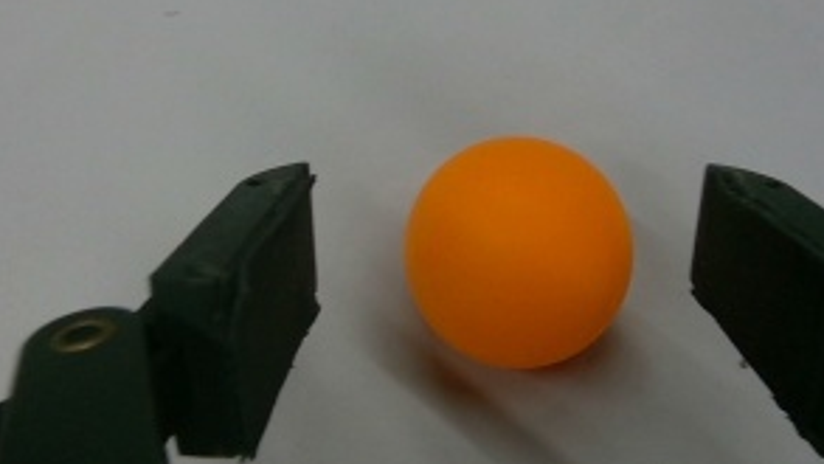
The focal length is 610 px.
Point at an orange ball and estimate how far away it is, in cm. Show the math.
Position in the image: (521, 251)
Edge pixels: (520, 136), (520, 369)
Size in pixels = 369 − 136 = 233 px
True size ≈ 3.9 cm
Distance = focal length × true size ÷ size in pixels = 610 × 3.9 ÷ 233 = 10.2 cm
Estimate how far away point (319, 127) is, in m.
0.141
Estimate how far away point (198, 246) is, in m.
0.070
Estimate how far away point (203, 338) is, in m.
0.062
